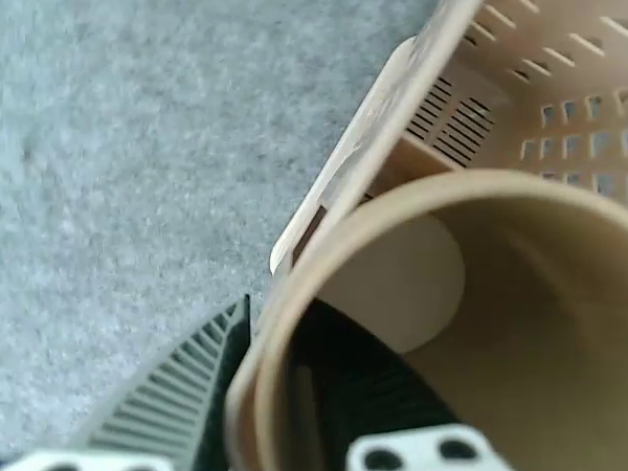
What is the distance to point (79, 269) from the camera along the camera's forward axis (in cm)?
27.2

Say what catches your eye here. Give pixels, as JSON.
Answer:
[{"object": "light brown paper cup", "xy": [474, 298]}]

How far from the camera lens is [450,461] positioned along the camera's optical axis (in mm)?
75

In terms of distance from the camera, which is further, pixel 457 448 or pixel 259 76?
pixel 259 76

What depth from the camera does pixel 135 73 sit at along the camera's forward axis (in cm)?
25.2

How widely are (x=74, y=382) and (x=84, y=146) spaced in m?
0.147

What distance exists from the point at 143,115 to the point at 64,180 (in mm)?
57

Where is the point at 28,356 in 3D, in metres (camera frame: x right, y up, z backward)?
(-0.175, -0.074, -0.288)

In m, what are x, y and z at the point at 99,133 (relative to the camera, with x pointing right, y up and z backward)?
(-0.116, 0.055, -0.254)

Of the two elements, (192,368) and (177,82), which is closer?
(192,368)

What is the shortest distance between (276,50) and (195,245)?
11.6cm

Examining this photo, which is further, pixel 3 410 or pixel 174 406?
pixel 3 410

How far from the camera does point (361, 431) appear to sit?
8.3cm

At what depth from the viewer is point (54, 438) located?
0.300 meters

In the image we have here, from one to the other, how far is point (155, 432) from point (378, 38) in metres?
0.222

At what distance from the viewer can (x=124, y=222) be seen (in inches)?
10.45

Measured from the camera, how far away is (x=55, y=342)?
0.939ft

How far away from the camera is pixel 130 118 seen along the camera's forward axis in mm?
255
